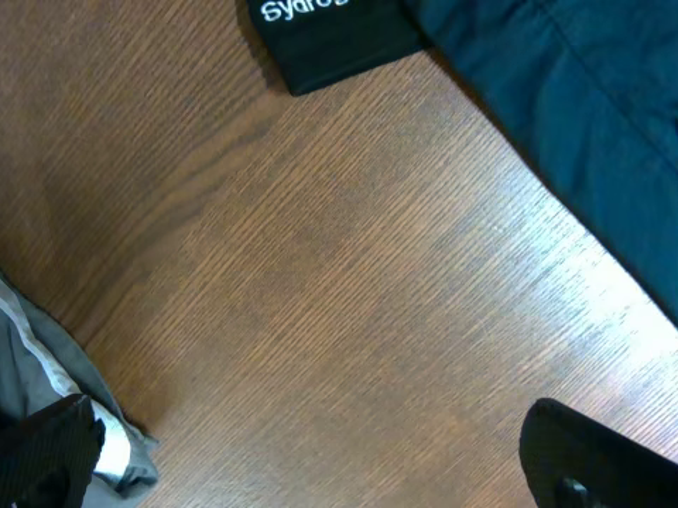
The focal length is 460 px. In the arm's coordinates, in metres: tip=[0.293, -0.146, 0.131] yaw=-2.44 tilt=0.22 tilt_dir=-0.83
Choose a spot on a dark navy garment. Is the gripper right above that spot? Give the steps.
Dark navy garment: at (619, 83)
Where the gripper would land: (313, 262)
Offset right in the picture ≈ 0.142 m
Offset up in the picture ≈ 0.088 m
Picture right, in the arm's axes = (cos(yaw), sin(yaw)) = (cos(-2.44), sin(-2.44)) = (-0.764, -0.645)
Picture up, in the arm's axes = (-sin(yaw), cos(yaw)) = (0.645, -0.764)
Move = offset right * picture right + offset up * picture up = 0.142 * (-0.764, -0.645) + 0.088 * (0.645, -0.764) = (-0.052, -0.159) m
Goal = tip + move = (0.293, -0.146) + (-0.052, -0.159) = (0.241, -0.305) m
Distance to move = sqrt((-0.052)^2 + (-0.159)^2) = 0.167 m
Lined up (within 0.02 m)? 0.167 >= 0.02, so no
